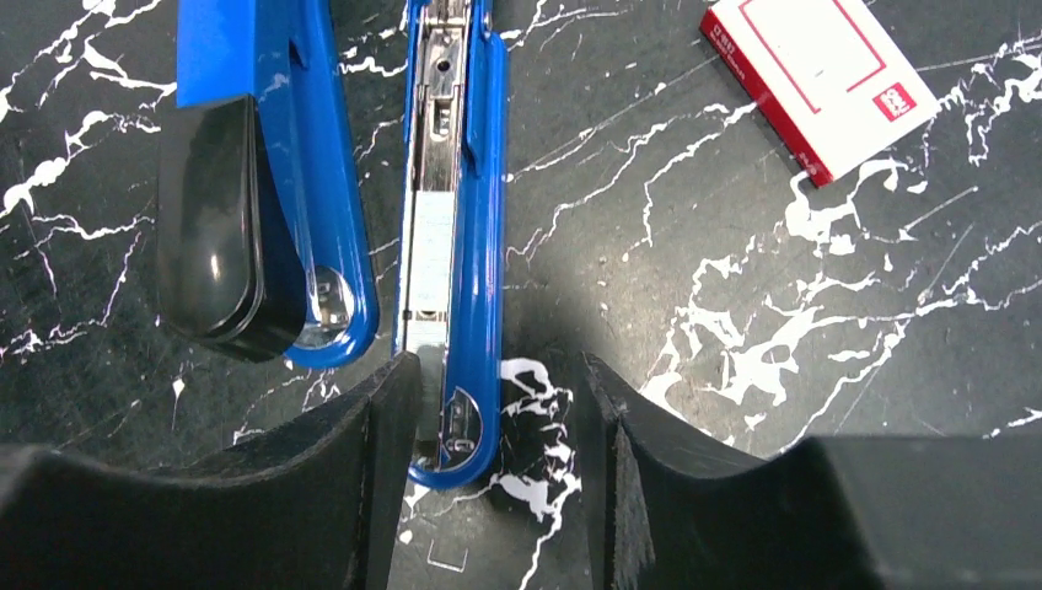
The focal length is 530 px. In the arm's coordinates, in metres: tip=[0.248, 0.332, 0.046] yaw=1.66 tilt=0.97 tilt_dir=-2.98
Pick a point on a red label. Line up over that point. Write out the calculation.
Red label: at (895, 103)
Where the gripper would land: (503, 361)
Gap right in the picture: about 0.121 m
Gap up in the picture: about 0.078 m
Picture right, in the arm's axes = (cos(yaw), sin(yaw)) = (cos(1.66), sin(1.66)) = (-0.089, 0.996)
Picture up, in the arm's axes = (-sin(yaw), cos(yaw)) = (-0.996, -0.089)
Move = gap right * picture right + gap up * picture up = 0.121 * (-0.089, 0.996) + 0.078 * (-0.996, -0.089) = (-0.088, 0.114) m
Goal = tip + move = (0.248, 0.332) + (-0.088, 0.114) = (0.160, 0.446) m
Length of the move = sqrt((-0.088)^2 + 0.114^2) = 0.144 m
Lined up to begin with (within 0.02 m)? 0.144 >= 0.02, so no
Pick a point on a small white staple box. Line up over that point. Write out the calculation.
Small white staple box: at (815, 60)
Where the gripper would land: (503, 361)
Gap right in the picture: about 0.099 m
Gap up in the picture: about 0.093 m
Picture right, in the arm's axes = (cos(yaw), sin(yaw)) = (cos(1.66), sin(1.66)) = (-0.089, 0.996)
Picture up, in the arm's axes = (-sin(yaw), cos(yaw)) = (-0.996, -0.089)
Move = gap right * picture right + gap up * picture up = 0.099 * (-0.089, 0.996) + 0.093 * (-0.996, -0.089) = (-0.101, 0.090) m
Goal = tip + move = (0.248, 0.332) + (-0.101, 0.090) = (0.147, 0.422) m
Length of the move = sqrt((-0.101)^2 + 0.090^2) = 0.135 m
Lined up to begin with (within 0.02 m)? 0.135 >= 0.02, so no
